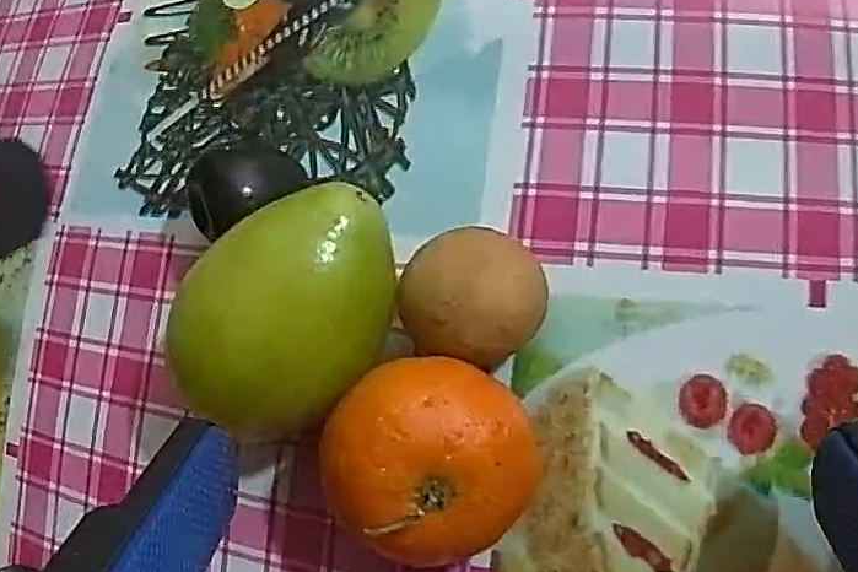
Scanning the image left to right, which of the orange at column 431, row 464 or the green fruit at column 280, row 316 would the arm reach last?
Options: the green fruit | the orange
the orange
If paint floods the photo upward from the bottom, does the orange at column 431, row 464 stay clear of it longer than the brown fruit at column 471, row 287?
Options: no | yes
no
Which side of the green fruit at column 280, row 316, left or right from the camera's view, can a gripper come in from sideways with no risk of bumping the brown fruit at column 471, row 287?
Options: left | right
left
